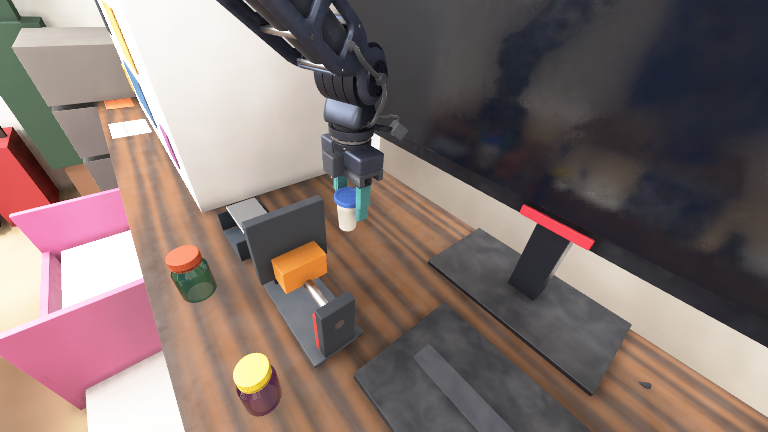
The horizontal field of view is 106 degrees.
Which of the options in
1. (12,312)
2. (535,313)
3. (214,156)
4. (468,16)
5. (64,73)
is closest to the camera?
(468,16)

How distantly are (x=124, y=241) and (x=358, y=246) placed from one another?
129.8cm

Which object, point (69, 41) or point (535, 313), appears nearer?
point (535, 313)

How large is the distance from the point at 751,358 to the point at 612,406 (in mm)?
1033

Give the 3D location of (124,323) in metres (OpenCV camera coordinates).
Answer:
(-0.857, 0.355, 0.969)

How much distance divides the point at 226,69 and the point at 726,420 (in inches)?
43.38

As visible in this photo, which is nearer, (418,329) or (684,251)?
(684,251)

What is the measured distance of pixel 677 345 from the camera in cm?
113.6

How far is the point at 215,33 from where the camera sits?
597mm

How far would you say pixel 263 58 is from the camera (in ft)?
2.22

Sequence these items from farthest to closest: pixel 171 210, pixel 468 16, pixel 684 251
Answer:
pixel 171 210
pixel 468 16
pixel 684 251

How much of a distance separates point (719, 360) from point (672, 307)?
21.6 centimetres

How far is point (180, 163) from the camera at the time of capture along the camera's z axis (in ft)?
2.38

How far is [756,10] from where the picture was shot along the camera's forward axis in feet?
0.89

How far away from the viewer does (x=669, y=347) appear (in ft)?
3.81

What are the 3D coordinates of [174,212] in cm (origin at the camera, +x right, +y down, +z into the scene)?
(-54.4, -0.9, 76.2)

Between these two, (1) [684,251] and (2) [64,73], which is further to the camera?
(2) [64,73]

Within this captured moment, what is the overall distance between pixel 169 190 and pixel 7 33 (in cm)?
150.7

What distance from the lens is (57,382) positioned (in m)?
0.93

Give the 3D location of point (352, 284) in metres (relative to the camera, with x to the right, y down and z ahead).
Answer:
(-0.066, 0.144, 0.617)

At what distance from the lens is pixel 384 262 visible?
0.67 meters

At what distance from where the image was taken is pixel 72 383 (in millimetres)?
958

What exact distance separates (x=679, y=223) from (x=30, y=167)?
9.138ft
